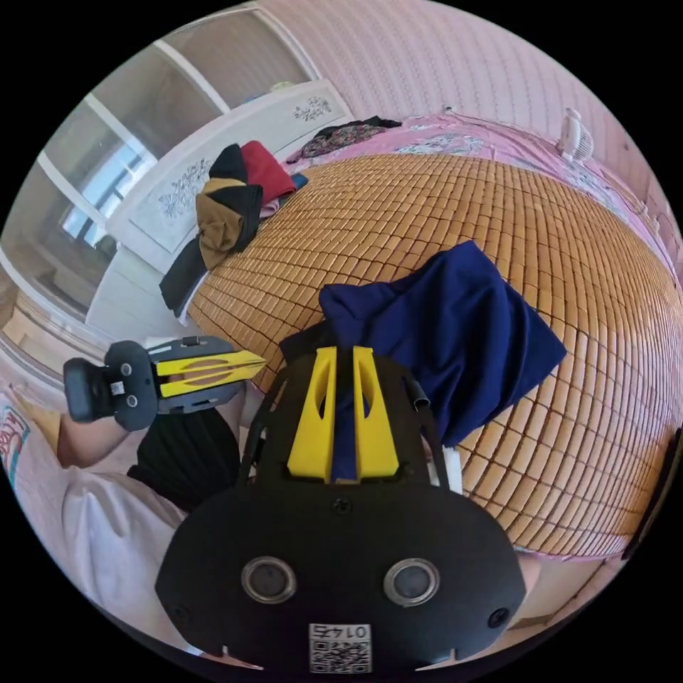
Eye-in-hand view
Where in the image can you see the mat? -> (499, 213)
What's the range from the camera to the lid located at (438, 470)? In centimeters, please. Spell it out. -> no lid visible
